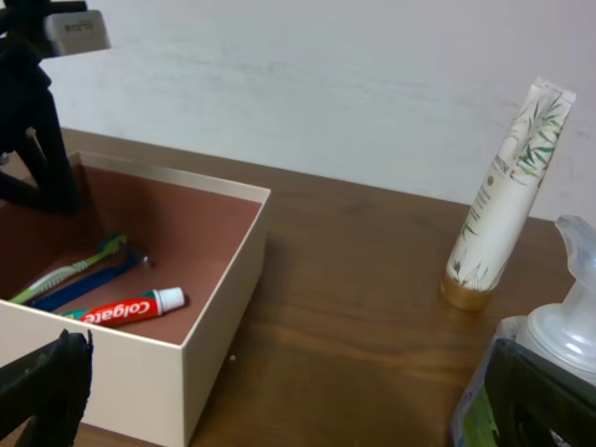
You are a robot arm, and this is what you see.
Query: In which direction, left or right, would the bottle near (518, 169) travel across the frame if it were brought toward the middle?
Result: Left
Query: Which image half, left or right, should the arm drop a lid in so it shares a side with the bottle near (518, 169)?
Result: Right
